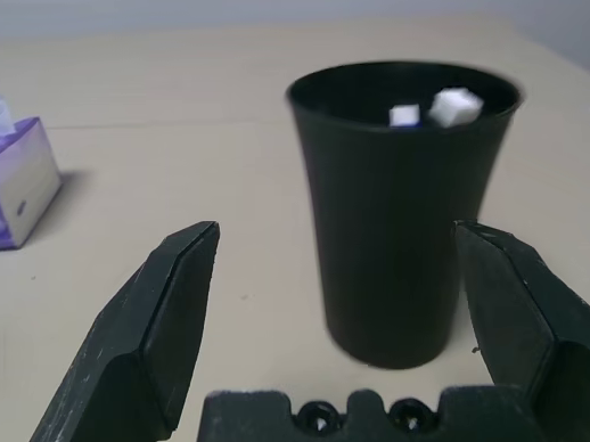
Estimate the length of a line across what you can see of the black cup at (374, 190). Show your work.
Real size: about 12.9 cm
Opposite edges: (331, 333), (414, 62)
Apparent size = sqrt((414 - 331)^2 + (333 - 62)^2) = 283 px
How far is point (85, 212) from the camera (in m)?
0.333
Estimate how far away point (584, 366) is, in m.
0.075
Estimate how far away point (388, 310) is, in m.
0.180
